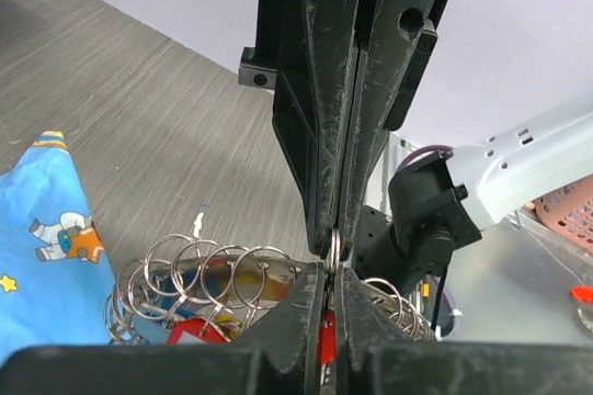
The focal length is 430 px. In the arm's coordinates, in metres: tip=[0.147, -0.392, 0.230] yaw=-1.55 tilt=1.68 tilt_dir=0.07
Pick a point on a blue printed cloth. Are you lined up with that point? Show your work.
Blue printed cloth: pixel (48, 274)
Going straight down, the gripper lands at: (325, 273)
Error right in the image ≈ -0.124 m
Error up in the image ≈ 0.097 m
Image right, in the arm's axes = (cos(yaw), sin(yaw)) = (cos(-1.55), sin(-1.55)) = (0.021, -1.000)
Image up, in the arm's axes = (-sin(yaw), cos(yaw)) = (1.000, 0.021)
Move = error right * image right + error up * image up = -0.124 * (0.021, -1.000) + 0.097 * (1.000, 0.021) = (0.094, 0.126) m
New position = tip + move = (0.147, -0.392) + (0.094, 0.126) = (0.241, -0.266) m
Distance to move = sqrt(0.094^2 + 0.126^2) = 0.157 m
Lined up (within 0.02 m)? 0.157 >= 0.02, so no
